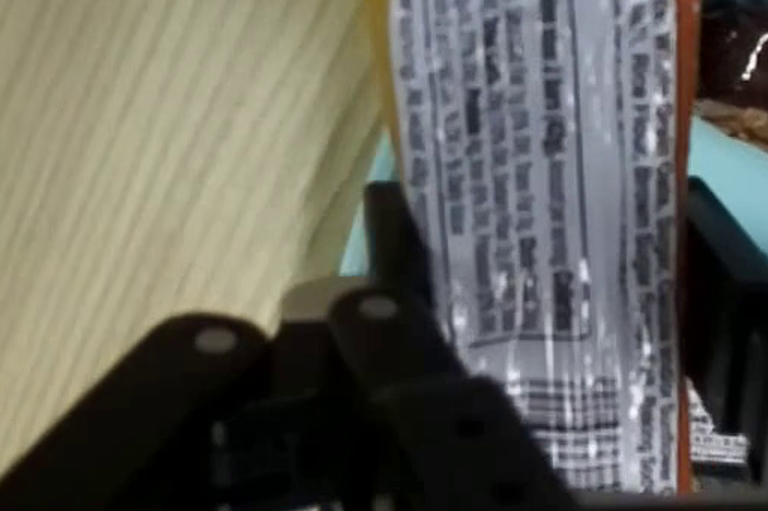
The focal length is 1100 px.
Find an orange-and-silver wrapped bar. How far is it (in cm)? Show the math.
Location: (540, 38)
Edges: (390, 133), (687, 145)
Apparent span = √((687 - 390)² + (145 - 133)²) = 297 px
Actual span ≈ 4.0 cm
Distance = focal length × actual span / apparent span = 1100 × 4.0 / 297 = 14.8 cm
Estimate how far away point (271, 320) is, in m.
0.248
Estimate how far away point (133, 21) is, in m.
0.220
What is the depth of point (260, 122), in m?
0.230
